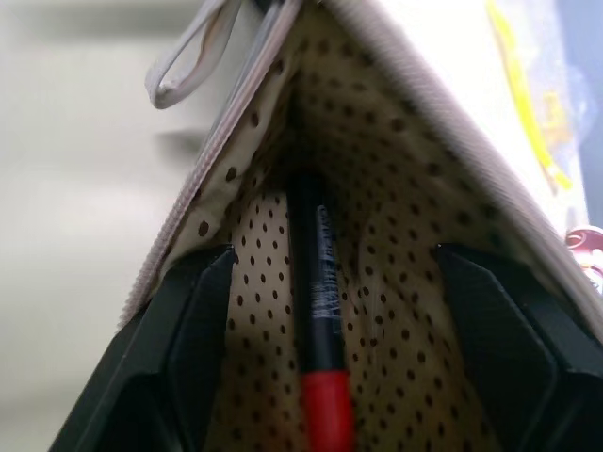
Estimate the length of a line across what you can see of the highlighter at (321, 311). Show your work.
Real size ≈ 1.6 cm
Edge pixels: (294, 315), (339, 310)
Size in pixels = sqrt((339 - 294)^2 + (315 - 310)^2) = 45 px
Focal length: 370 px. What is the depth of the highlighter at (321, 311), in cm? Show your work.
Distance from the camera = focal length * real size / size in pixels = 370 * 1.6 / 45 = 13.2 cm
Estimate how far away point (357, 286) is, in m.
0.141
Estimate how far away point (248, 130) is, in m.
0.084
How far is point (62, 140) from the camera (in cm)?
10.8
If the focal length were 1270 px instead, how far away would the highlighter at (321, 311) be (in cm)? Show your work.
Distance from the camera = focal length * real size / size in pixels = 1270 * 1.6 / 45 = 45.2 cm
